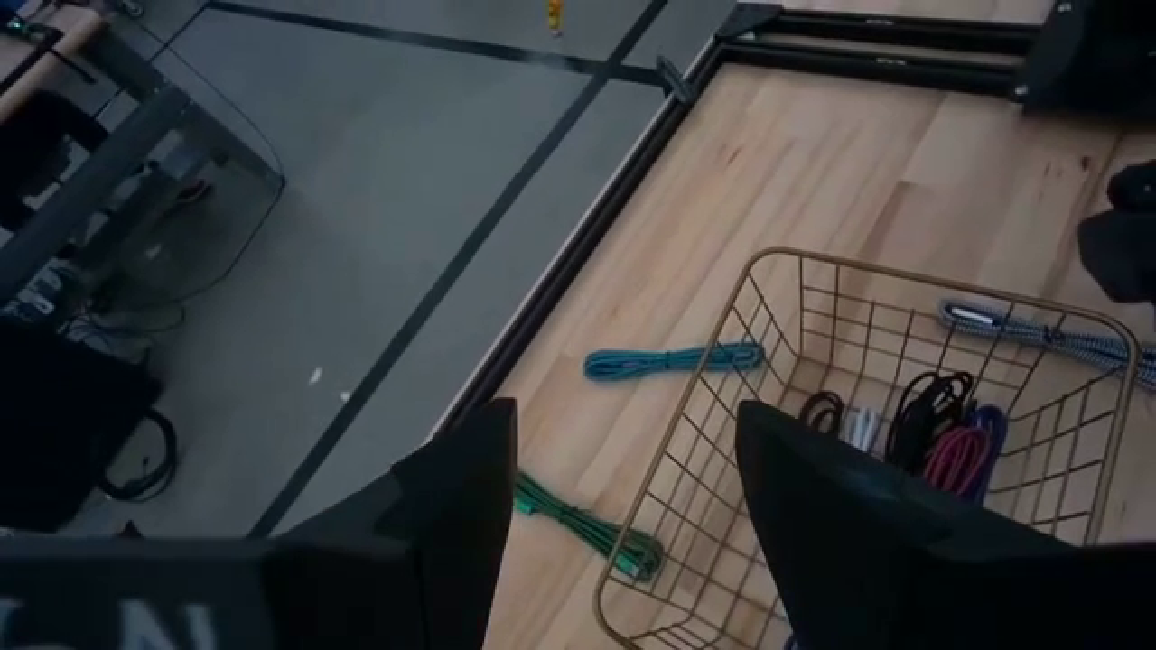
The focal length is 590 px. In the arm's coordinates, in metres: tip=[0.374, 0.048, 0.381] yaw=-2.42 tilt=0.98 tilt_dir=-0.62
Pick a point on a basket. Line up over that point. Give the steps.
Basket: pixel (876, 327)
Spot straight below the gripper: (773, 644)
Error right in the image ≈ 0.122 m
Error up in the image ≈ 0.225 m
Image right, in the arm's axes = (cos(yaw), sin(yaw)) = (cos(-2.42), sin(-2.42)) = (-0.751, -0.661)
Image up, in the arm's axes = (-sin(yaw), cos(yaw)) = (0.661, -0.751)
Move = error right × image right + error up × image up = 0.122 × (-0.751, -0.661) + 0.225 × (0.661, -0.751) = (0.057, -0.250) m
New position = tip + move = (0.374, 0.048) + (0.057, -0.250) = (0.431, -0.202) m
Length of the move = √(0.057² + (-0.250)²) = 0.256 m
Lined up to begin with (within 0.02 m)? 0.256 ≥ 0.02, so no
